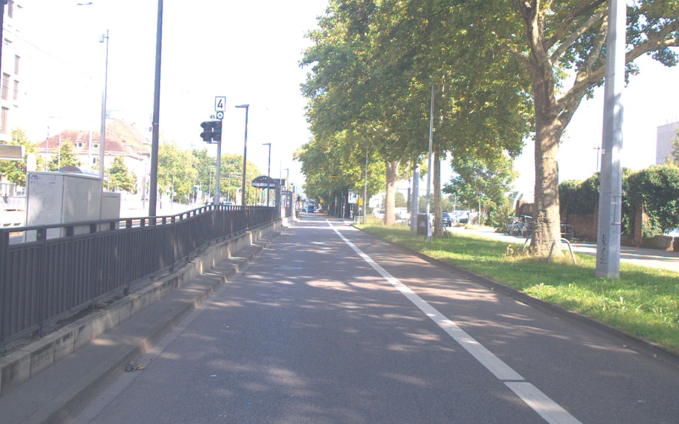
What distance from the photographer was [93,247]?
7.05 m

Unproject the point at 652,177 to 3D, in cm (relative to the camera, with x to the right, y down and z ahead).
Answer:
(1465, -156, 3136)

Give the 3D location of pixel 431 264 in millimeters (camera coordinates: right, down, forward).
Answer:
(2627, 1424, 19015)

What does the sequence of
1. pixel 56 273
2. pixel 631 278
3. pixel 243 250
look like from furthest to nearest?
pixel 243 250
pixel 631 278
pixel 56 273

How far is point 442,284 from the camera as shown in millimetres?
13863

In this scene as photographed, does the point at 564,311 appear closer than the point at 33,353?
No

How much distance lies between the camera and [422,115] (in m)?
32.3

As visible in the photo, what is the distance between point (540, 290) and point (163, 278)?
6366mm

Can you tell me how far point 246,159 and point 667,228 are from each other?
20584 millimetres

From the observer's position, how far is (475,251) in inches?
860

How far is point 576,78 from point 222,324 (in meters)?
16.2

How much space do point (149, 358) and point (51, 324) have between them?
42.7 inches

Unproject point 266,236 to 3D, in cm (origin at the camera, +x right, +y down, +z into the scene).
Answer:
(-351, 111, 3190)

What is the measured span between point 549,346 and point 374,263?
11.3m

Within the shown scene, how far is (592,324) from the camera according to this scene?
903 cm

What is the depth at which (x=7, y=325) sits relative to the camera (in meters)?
5.00

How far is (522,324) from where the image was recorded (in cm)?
902

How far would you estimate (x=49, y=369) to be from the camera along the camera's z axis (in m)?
5.47

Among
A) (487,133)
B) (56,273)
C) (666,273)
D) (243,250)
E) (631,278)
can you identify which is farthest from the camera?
(487,133)

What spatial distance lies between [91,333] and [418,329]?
3.97 m

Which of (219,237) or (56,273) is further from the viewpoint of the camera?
(219,237)

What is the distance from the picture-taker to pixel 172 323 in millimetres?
8244

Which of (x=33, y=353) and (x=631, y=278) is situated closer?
(x=33, y=353)
